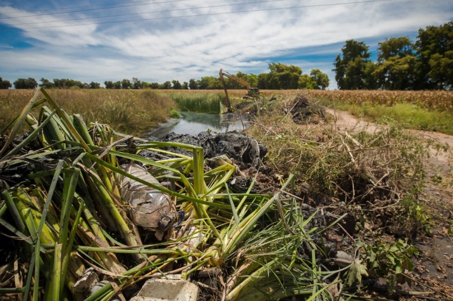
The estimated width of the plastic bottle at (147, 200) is 12 centimeters.
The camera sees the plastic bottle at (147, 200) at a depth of 78 centimeters.
